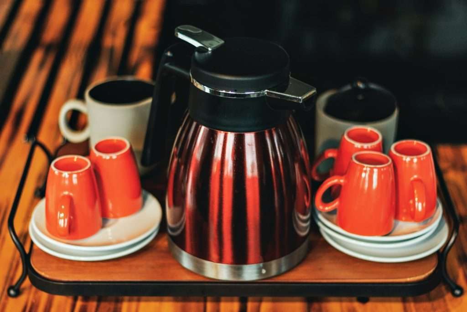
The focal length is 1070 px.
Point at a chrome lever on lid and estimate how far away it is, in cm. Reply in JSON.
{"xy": [293, 92], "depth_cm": 100.7}
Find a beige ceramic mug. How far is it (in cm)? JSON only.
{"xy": [112, 113], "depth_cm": 121.6}
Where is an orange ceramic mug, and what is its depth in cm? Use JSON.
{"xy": [363, 195], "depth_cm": 109.0}
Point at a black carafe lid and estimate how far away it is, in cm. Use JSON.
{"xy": [224, 86], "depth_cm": 100.8}
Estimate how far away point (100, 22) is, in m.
1.607
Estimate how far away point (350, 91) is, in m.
1.261
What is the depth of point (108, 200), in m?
1.146
